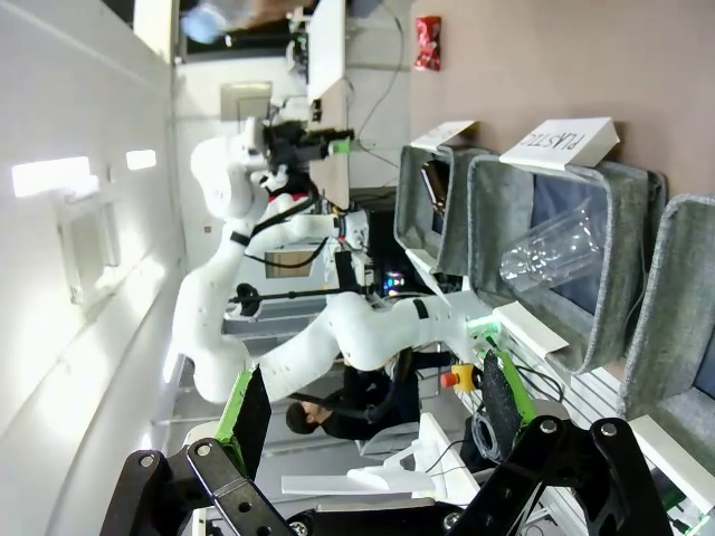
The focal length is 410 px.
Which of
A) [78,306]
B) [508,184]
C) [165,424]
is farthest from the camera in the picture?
[165,424]

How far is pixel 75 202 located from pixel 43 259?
57.1 centimetres

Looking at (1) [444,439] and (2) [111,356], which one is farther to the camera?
(2) [111,356]

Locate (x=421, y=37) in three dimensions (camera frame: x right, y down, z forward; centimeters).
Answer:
(12.2, -49.2, 73.3)

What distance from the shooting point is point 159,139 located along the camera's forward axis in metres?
3.962

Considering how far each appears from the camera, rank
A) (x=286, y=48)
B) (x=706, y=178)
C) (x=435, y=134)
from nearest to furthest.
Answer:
(x=706, y=178) → (x=435, y=134) → (x=286, y=48)

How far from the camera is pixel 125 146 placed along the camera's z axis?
2.996m

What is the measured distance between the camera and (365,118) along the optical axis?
195.8 centimetres

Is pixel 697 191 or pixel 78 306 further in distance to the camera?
pixel 78 306

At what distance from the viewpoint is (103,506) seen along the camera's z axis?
1.842 meters

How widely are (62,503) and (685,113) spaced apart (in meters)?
2.569

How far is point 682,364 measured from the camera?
1.009 feet

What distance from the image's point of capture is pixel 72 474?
5.309ft

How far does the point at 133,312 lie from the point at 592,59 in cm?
346.3

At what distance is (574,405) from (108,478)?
8.814 feet

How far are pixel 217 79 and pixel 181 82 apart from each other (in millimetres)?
447

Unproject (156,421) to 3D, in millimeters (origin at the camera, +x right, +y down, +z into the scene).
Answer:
(-1837, 1303, 3142)

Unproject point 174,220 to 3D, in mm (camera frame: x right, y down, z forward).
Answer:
(-2291, -672, 4560)

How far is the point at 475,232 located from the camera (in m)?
0.593

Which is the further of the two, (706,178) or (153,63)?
(153,63)

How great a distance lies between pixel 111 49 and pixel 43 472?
3051mm

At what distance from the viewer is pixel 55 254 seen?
1833mm

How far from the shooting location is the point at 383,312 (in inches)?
34.96
